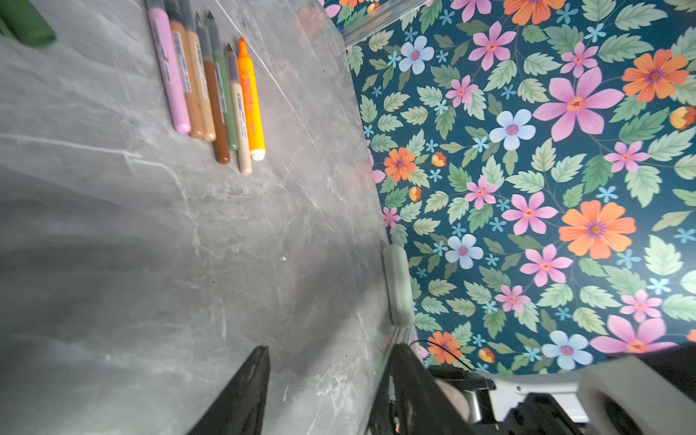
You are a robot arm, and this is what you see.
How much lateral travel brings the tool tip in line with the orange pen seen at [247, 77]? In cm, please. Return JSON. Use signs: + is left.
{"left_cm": 8.1}
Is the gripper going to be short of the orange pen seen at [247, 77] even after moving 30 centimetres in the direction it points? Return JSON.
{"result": false}
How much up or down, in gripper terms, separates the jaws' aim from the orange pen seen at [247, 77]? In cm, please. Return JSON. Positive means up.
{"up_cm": 9.8}
